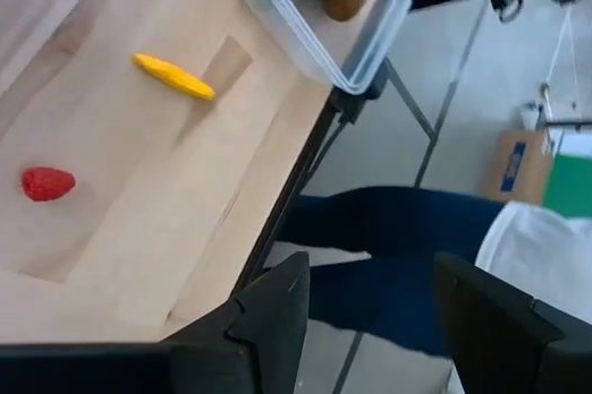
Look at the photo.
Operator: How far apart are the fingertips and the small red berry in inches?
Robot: About 9.7 inches straight-line.
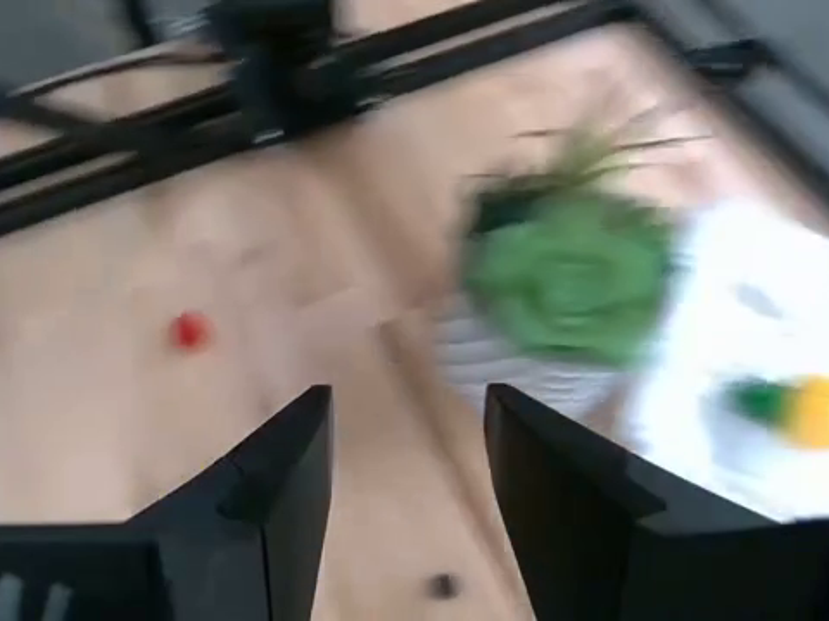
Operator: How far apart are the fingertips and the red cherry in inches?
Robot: About 14.0 inches straight-line.
